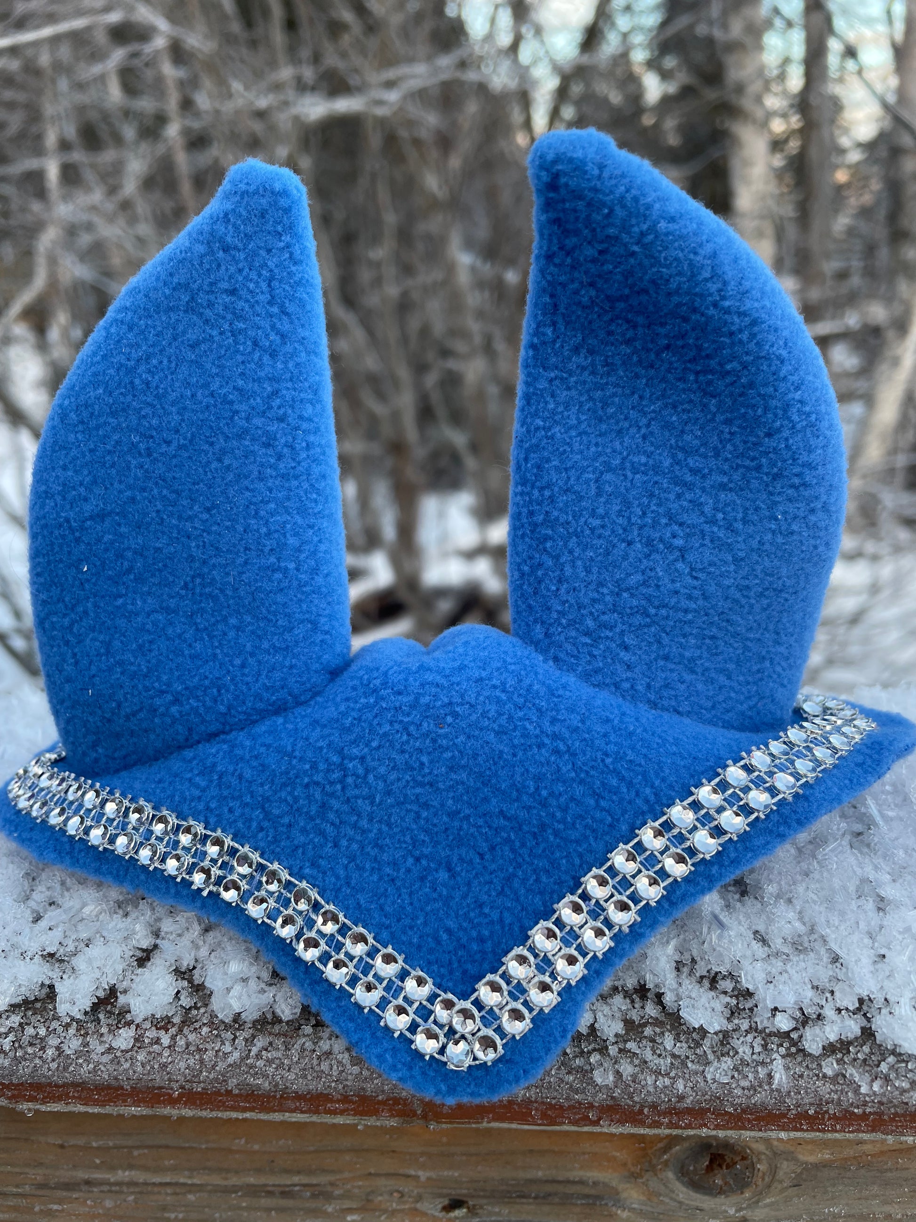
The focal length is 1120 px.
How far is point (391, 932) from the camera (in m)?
0.17
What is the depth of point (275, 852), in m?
0.18
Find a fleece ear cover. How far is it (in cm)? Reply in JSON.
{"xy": [196, 494], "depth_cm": 18.7}
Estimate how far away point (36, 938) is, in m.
0.19
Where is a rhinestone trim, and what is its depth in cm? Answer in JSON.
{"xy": [520, 964], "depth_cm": 16.5}
